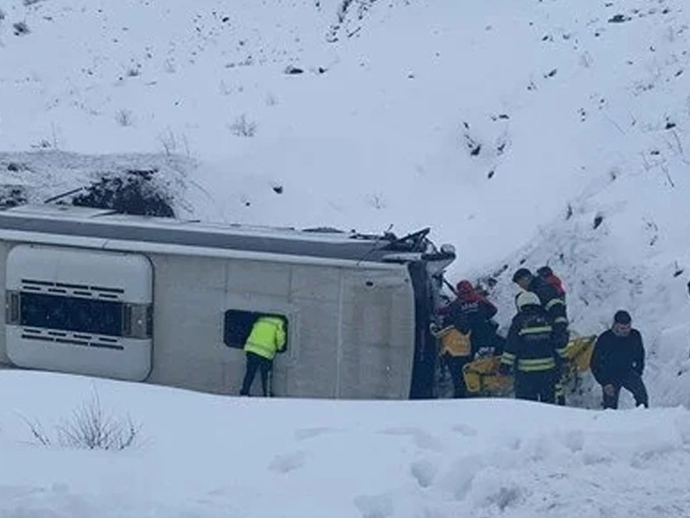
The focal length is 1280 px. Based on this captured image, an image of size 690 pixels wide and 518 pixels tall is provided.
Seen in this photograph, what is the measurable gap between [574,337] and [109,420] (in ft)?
21.8

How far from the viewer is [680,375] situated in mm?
12981

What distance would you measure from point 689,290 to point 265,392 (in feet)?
13.0

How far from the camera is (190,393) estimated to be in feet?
30.7

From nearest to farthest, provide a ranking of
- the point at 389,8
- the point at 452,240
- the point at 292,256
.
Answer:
the point at 292,256, the point at 452,240, the point at 389,8

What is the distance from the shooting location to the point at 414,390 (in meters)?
12.2

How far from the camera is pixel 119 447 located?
7.52 meters

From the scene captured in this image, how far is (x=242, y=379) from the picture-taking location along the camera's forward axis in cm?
1240

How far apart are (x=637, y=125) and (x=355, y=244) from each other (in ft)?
23.8

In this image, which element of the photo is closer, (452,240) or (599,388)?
(599,388)

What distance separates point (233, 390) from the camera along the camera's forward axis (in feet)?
40.8

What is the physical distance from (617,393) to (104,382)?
532 cm

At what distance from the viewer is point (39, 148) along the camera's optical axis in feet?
66.7

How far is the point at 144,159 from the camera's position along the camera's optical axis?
19363mm

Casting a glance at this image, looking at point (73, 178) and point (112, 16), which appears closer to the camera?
point (73, 178)

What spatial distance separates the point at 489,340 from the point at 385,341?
59.6 inches

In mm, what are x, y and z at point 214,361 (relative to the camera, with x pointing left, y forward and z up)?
(1276, 12502, -1006)

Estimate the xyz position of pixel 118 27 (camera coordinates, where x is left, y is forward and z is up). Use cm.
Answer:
(507, 2849, 518)

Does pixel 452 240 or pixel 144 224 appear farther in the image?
pixel 452 240

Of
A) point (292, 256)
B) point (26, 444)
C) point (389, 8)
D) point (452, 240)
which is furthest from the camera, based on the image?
point (389, 8)

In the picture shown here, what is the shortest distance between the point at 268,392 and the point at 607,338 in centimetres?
327

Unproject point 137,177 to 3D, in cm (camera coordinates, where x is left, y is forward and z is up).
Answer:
(306, 1869, 120)

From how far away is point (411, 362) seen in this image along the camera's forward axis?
39.4 feet
